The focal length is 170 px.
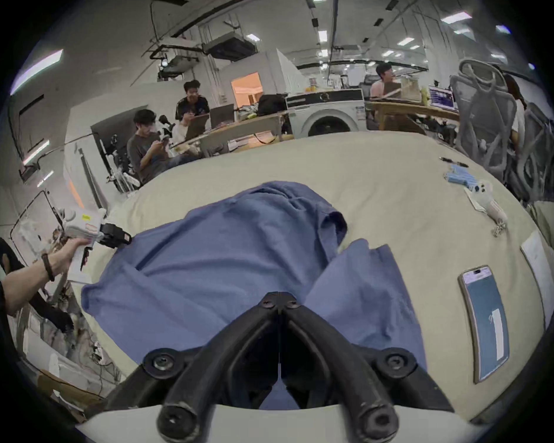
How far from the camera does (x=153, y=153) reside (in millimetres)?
1289

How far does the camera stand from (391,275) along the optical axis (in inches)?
5.85

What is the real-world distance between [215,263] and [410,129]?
2.201 meters

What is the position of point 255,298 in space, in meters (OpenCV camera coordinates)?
(-0.023, 0.082, 0.166)

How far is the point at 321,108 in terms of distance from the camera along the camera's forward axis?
101.9cm

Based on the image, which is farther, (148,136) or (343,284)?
(148,136)

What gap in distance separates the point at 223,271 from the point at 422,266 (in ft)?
0.841

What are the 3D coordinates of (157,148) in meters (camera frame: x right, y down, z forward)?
(-1.201, -0.732, 1.301)

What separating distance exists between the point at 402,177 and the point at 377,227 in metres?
0.208

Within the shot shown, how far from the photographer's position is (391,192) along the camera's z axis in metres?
0.287

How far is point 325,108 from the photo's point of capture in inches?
39.75

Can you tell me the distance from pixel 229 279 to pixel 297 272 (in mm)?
81

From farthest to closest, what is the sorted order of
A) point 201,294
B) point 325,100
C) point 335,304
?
1. point 325,100
2. point 201,294
3. point 335,304

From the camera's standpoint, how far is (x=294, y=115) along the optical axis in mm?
1099

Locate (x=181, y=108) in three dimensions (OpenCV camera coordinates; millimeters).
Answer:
(-1212, -1431, 1578)

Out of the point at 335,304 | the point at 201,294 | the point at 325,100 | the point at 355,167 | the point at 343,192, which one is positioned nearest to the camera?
the point at 335,304

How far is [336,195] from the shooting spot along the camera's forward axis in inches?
12.65

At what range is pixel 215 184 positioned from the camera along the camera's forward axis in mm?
538

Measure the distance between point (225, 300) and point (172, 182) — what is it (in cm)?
85.0

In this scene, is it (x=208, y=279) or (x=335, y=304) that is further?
(x=208, y=279)

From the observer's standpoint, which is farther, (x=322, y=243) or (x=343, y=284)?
(x=322, y=243)

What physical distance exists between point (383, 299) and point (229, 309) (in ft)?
0.507

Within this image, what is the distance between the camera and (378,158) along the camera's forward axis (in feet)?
1.439
